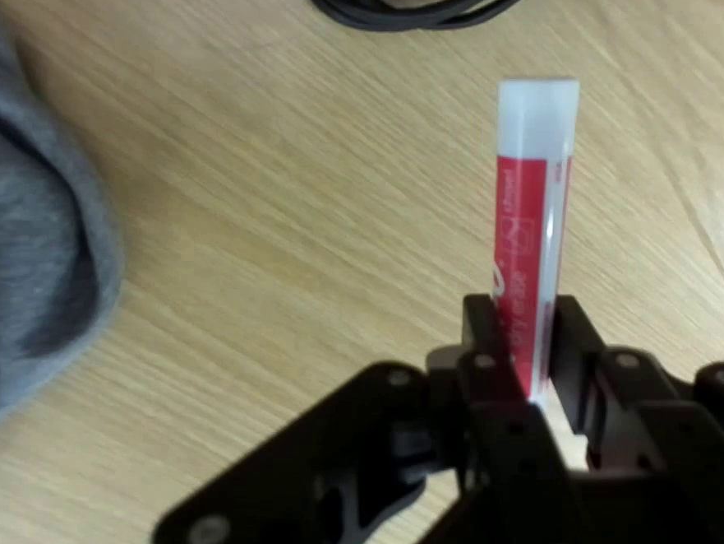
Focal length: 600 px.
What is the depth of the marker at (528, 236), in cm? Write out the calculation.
True span ≈ 1.6 cm
Opposite edges: (494, 233), (561, 239)
Span in the image = √((561 − 494)² + (239 − 233)²) = 67 px
Distance from the camera = focal length × true span / span in the image = 600 × 1.6 / 67 = 14.3 cm
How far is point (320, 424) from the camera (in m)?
0.10
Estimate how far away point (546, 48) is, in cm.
24.7
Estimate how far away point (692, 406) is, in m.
0.10
